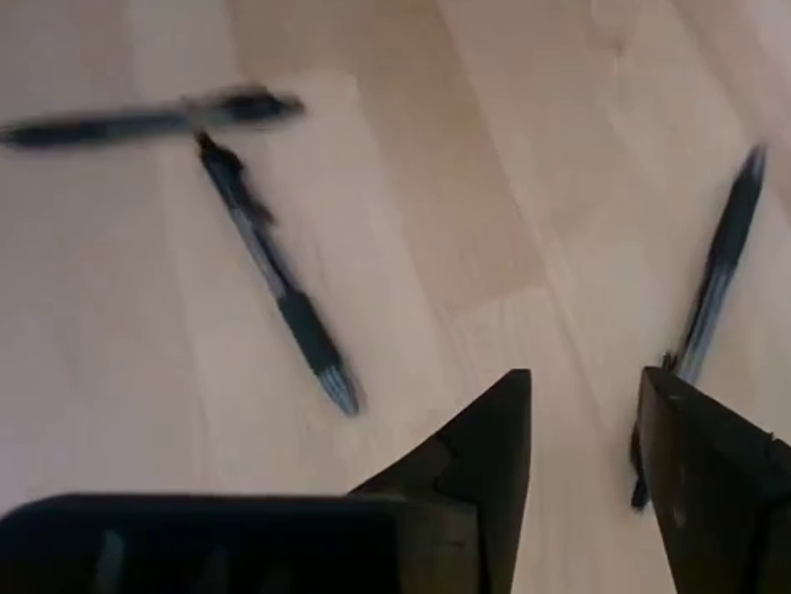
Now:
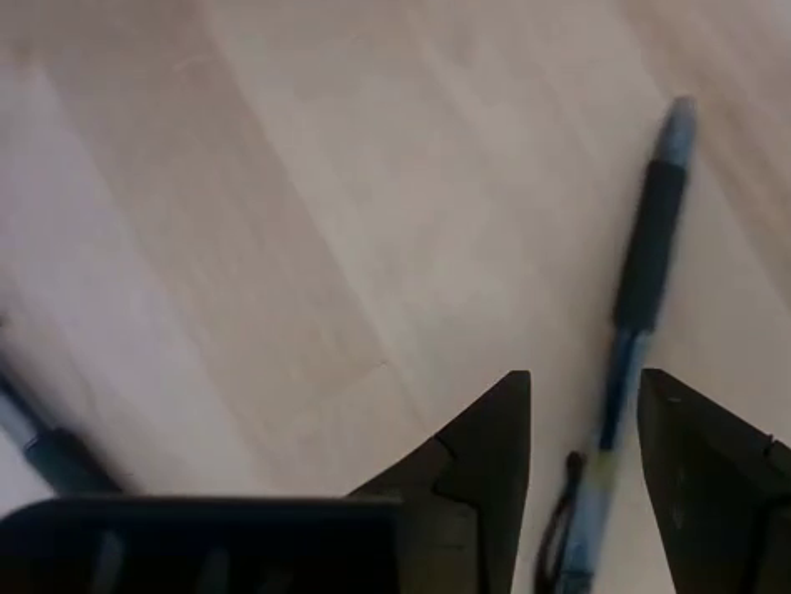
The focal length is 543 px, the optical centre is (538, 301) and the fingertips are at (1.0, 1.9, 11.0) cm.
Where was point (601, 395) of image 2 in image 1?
[692, 313]
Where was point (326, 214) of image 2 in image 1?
[521, 185]
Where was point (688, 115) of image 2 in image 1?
[761, 156]
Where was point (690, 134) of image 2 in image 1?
[762, 166]
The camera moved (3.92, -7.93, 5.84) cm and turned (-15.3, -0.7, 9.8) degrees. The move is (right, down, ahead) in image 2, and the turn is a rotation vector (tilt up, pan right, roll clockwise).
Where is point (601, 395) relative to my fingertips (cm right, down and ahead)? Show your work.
Same point in image 1: (692, 313)
Lens distortion: small
With the camera's turn undone = (692, 313) rotated by (15.3, 0.7, -9.8) degrees = (692, 137)
Disparity in y = 137 − 395 = -258 px
Pixels from centre = 137 − 301 = -164 px
Depth = (focal length × move down − pixels from centre × move ahead) ÷ disparity = (543 × (-7.93) − (-164) × 5.84) ÷ (-258) = (-4305.99 − (-957.76)) ÷ (-258) = -3348.23 ÷ (-258) = 13.0 cm
Right of the camera = (x − centre x) × depth ÷ focal length = (601 − 538) × 13.0 ÷ 543 = 1.5 cm
Down from the camera = (y − centre y) × depth ÷ focal length = (395 − 301) × 13.0 ÷ 543 = 2.3 cm
Offset = (right, down, depth) − fingertips = (1.5, 2.3, 13.0) − (1.0, 1.9, 11.0) = (0.5, 0.4, 2.0) cm
Would closing now pinch that exact spot? no
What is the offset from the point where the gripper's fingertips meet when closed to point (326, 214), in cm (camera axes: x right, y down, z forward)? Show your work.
Same point in image 1: (521, 185)
Lens distortion: small
With the camera's turn undone = (521, 185) rotated by (15.3, 0.7, -9.8) degrees = (492, 26)
Disparity in y = 26 − 214 = -188 px
Pixels from centre = 26 − 301 = -275 px
Depth = (focal length × move down − pixels from centre × move ahead) ÷ disparity = (543 × (-7.93) − (-275) × 5.84) ÷ (-188) = (-4305.99 − (-1606)) ÷ (-188) = -2699.99 ÷ (-188) = 14.4 cm
Right of the camera = (x − centre x) × depth ÷ focal length = (326 − 538) × 14.4 ÷ 543 = -5.6 cm
Down from the camera = (y − centre y) × depth ÷ focal length = (214 − 301) × 14.4 ÷ 543 = -2.3 cm
Offset = (right, down, depth) − fingertips = (-5.6, -2.3, 14.4) − (1.0, 1.9, 11.0) = (-6.6, -4.2, 3.4) cm
Would closing now pinch that exact spot? no
